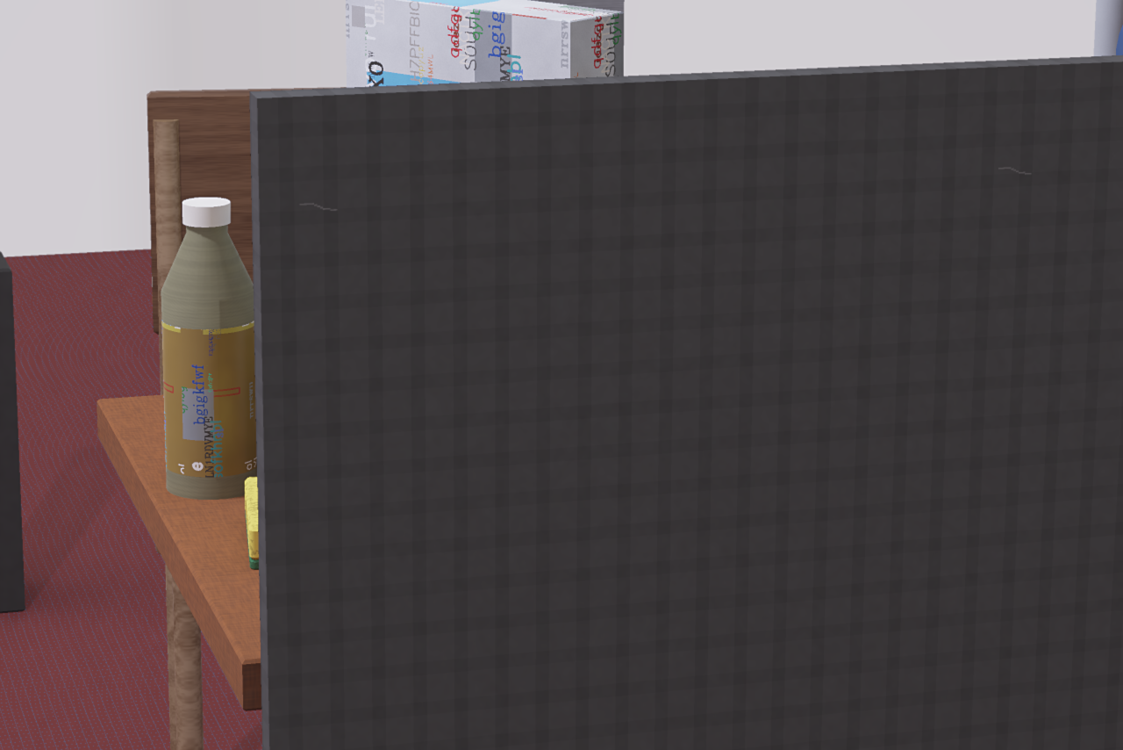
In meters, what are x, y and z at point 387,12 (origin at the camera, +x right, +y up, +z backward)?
(-0.111, 0.231, -2.033)

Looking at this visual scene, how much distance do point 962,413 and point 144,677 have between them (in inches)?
103.92

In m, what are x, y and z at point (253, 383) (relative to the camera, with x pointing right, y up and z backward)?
(-0.197, -0.005, -2.029)

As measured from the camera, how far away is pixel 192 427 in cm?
201.6

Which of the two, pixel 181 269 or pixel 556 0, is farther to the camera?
pixel 556 0

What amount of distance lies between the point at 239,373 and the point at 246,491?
0.299 feet

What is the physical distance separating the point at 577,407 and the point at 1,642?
2819 mm

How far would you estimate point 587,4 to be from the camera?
3723 mm

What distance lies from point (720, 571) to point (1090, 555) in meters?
0.211

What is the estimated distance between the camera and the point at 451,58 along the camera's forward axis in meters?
2.006

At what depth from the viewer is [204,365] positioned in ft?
6.577

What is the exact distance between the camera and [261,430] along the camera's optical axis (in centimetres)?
157.4

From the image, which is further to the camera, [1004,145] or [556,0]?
[556,0]

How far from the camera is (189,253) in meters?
2.002

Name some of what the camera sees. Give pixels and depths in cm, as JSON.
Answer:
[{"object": "bottle", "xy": [208, 360], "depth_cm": 200.4}]

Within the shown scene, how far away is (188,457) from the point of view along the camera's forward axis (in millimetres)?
2023

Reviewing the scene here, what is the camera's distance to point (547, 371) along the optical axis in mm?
1604

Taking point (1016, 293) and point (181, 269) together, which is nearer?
point (1016, 293)
